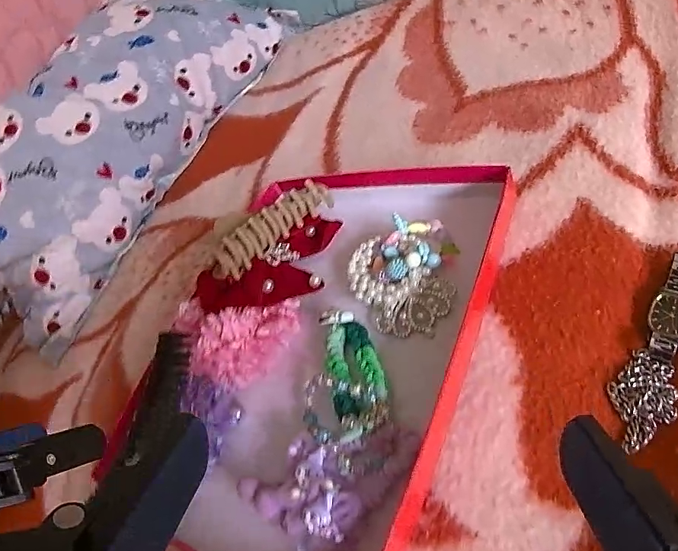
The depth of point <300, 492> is 0.211 m.
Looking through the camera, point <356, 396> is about 0.237 m away.
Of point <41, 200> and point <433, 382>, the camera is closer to point <433, 382>.
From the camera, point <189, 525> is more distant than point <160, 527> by 0.162 m.
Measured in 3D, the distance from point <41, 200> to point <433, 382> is 0.439 m.
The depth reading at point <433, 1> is 0.456 m.
